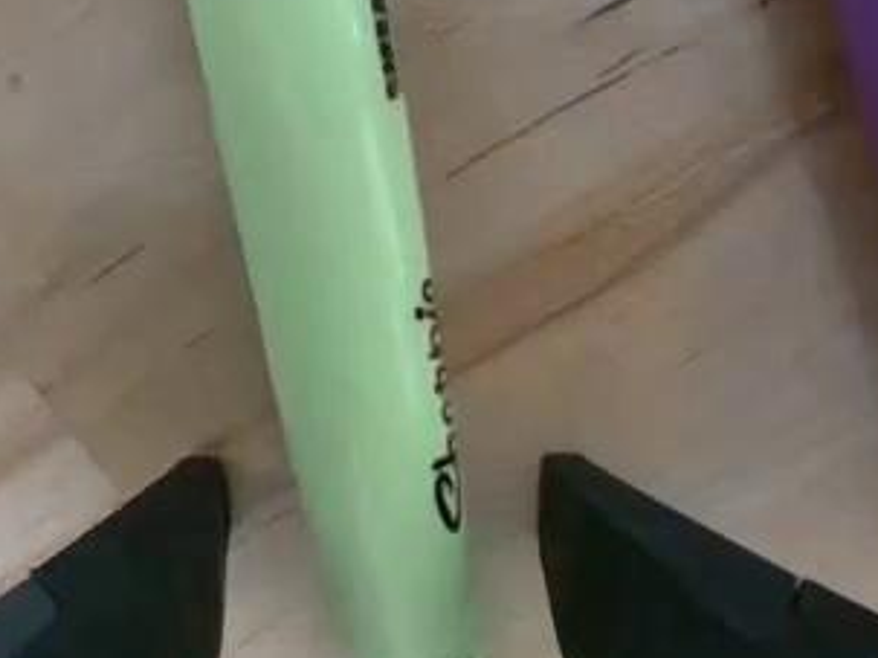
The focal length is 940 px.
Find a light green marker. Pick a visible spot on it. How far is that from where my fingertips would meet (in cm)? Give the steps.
Where the fingertips would meet: at (401, 508), depth ~ 11.0 cm
Light green marker: at (308, 163), depth ~ 7.2 cm
Ahead = object depth - fingertip depth = 7.2 - 11.0 = -3.8 cm
Right of the fingertips ~ -1.1 cm
Down from the fingertips ~ -3.3 cm
Distance = sqrt(ahead**2 + right**2 + down**2) = sqrt((-3.8)**2 + (-1.1)**2 + (-3.3)**2) = 5.2 cm
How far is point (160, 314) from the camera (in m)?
0.09
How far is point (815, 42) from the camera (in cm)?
7.8
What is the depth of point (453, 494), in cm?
8.6
